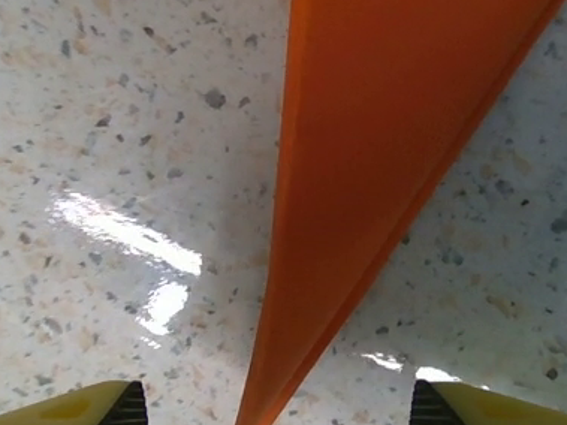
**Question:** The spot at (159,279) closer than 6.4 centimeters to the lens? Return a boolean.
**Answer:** False

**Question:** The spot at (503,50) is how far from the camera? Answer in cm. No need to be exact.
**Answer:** Roughly 9 centimeters.

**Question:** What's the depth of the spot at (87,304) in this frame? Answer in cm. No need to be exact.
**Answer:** The camera is 12 centimeters from the spot at (87,304).

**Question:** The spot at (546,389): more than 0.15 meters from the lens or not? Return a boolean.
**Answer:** False

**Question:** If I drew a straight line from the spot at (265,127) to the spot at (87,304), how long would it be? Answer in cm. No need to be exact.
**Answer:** Roughly 5 centimeters.

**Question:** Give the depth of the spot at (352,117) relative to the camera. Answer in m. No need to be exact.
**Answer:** Somewhere near 0.10 meters.

